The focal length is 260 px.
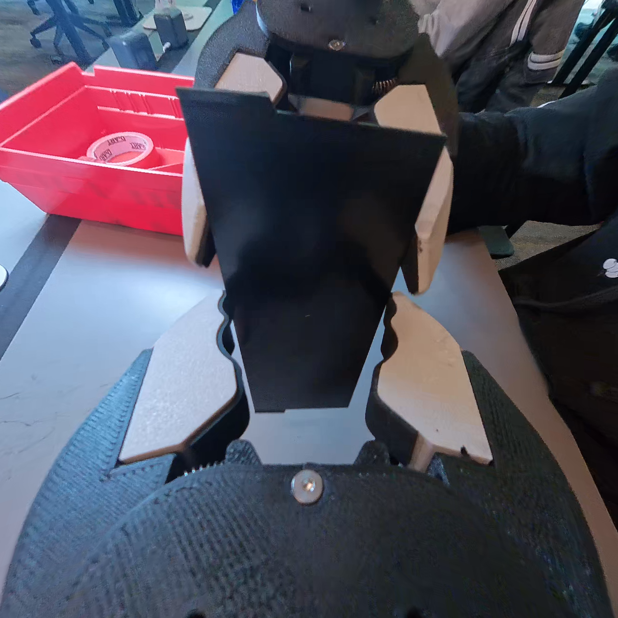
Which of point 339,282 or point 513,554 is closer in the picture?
point 513,554

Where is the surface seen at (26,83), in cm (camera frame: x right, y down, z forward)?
(-228.1, -181.9, 209.4)

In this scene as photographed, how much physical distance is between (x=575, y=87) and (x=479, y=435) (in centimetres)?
102.2

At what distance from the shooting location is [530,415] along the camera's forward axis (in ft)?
0.824

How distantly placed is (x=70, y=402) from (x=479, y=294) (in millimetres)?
455

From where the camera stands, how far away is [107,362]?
0.265 m

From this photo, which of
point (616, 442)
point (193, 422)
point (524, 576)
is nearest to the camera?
point (524, 576)

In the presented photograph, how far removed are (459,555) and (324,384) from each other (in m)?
0.127

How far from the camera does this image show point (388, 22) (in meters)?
0.116

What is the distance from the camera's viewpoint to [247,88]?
0.104 m

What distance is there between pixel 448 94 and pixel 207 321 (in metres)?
0.142

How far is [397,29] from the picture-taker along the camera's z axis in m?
0.115

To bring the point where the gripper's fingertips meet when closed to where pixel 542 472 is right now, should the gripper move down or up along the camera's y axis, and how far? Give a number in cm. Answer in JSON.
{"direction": "down", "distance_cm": 4.5}

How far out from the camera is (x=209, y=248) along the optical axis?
3.86 inches

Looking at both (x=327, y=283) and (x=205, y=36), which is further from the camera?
(x=205, y=36)

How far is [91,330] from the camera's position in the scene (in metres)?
0.282

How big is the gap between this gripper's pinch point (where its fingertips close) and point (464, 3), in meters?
0.974

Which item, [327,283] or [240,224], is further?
[327,283]

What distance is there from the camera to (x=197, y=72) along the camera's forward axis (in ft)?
0.342

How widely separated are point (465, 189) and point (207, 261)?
1.075 feet

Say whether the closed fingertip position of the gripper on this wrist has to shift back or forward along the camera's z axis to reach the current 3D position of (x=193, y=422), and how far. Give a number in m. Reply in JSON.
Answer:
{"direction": "back", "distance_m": 0.079}

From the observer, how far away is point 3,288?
0.304 meters

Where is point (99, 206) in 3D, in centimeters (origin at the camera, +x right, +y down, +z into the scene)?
(-26.4, -12.9, 32.6)

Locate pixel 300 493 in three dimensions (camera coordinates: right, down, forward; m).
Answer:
(-0.002, 0.037, 0.052)

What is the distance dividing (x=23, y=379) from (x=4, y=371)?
24 mm

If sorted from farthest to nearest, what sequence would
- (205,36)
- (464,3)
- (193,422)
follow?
(205,36), (464,3), (193,422)

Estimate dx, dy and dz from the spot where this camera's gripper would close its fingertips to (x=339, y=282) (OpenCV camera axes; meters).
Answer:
(0.013, -0.002, -0.037)
